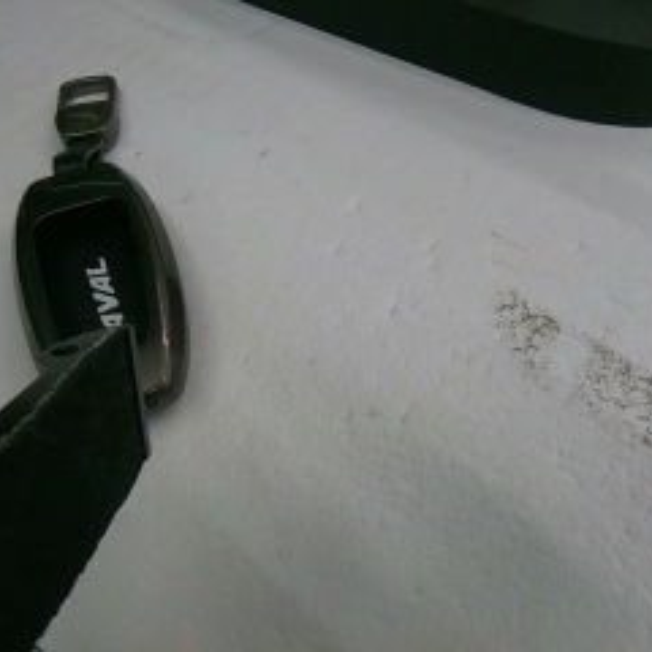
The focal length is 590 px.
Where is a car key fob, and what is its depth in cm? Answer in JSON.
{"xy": [96, 270], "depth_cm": 16.4}
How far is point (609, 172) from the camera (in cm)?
19.8
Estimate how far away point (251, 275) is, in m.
0.173
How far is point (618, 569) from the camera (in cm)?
12.4
